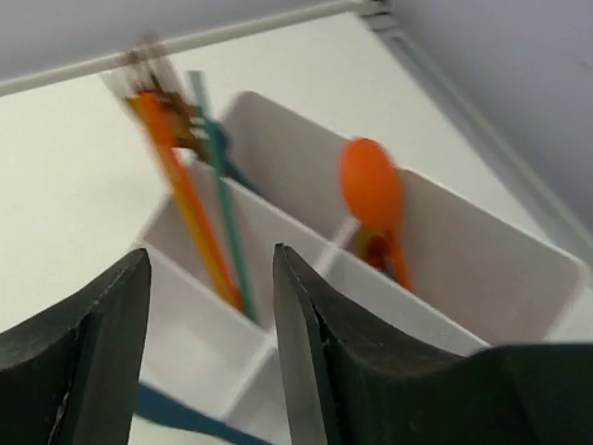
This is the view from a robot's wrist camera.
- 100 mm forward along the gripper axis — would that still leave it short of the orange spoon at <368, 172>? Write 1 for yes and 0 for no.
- 0
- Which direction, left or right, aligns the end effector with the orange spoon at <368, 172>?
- Right!
